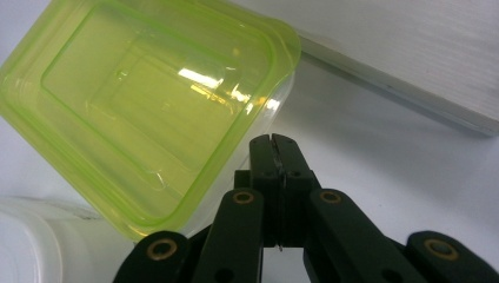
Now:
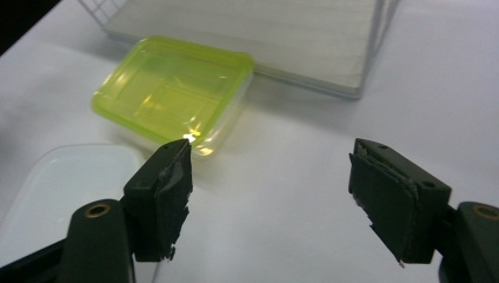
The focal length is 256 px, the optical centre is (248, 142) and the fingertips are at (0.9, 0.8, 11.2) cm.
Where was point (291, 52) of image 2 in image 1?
[368, 15]
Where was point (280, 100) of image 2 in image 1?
[333, 111]
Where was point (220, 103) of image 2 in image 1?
[226, 134]
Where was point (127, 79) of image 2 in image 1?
[63, 39]
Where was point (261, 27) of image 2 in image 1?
out of view
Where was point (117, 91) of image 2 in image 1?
[42, 66]
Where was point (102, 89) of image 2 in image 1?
[16, 66]
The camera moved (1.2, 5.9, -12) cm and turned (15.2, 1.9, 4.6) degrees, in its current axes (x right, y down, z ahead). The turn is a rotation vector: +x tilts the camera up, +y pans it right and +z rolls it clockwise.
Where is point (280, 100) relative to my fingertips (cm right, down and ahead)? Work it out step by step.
In image 1: (333, 111)
Lens distortion: small
Corrected for the turn = (333, 111) rotated by (-15.2, -1.9, -4.6) degrees = (324, 173)
Shift in y = 173 - 100 = 73 px
Pixels from centre = 173 - 142 = 31 px
Depth = (focal length × move down - pixels from centre × move ahead) / shift = (256 × 5.9 - 31 × (-12)) / 73 = (1510.4 - (-372)) / 73 = 1882.4 / 73 = 25.8 cm
Right of the camera = (x - centre x) × depth / focal length = (280 - 248) × 25.8 / 256 = 3.2 cm
Down from the camera = (y - centre y) × depth / focal length = (100 - 142) × 25.8 / 256 = -4.2 cm
Offset = (right, down, depth) - fingertips = (3.2, -4.2, 25.8) - (0.9, 0.8, 11.2) = (2.3, -5.0, 14.6) cm
Between the fingers? no
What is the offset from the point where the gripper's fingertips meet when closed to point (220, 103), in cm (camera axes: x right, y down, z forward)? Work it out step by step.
In image 1: (226, 134)
Lens distortion: small
Corrected for the turn = (226, 134) rotated by (-15.2, -1.9, -4.6) degrees = (219, 205)
Shift in y = 205 - 103 = 102 px
Pixels from centre = 205 - 142 = 63 px
Depth = (focal length × move down - pixels from centre × move ahead) / shift = (256 × 5.9 - 63 × (-12)) / 102 = (1510.4 - (-756)) / 102 = 2266.4 / 102 = 22.2 cm
Right of the camera = (x - centre x) × depth / focal length = (220 - 248) × 22.2 / 256 = -2.4 cm
Down from the camera = (y - centre y) × depth / focal length = (103 - 142) × 22.2 / 256 = -3.4 cm
Offset = (right, down, depth) - fingertips = (-2.4, -3.4, 22.2) - (0.9, 0.8, 11.2) = (-3.3, -4.2, 11.0) cm
Between the fingers? no
